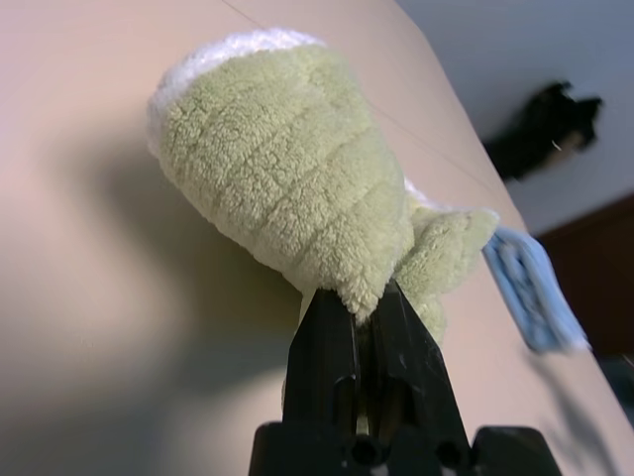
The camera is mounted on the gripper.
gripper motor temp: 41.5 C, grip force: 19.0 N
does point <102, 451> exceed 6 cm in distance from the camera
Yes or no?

Yes

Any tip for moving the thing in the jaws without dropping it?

Keep the jaws firmly closed and move slowly, since it's soft and only pinched at one spot.

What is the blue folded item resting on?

It's resting on the light-coloured table, near its edge.

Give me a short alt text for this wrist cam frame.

A black gripper holds up a fluffy pale green cloth above a light tabletop.

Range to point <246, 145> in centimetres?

9.8

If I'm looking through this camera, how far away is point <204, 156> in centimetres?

9.8

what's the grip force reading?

19.0 N

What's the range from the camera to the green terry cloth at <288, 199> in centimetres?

9.9

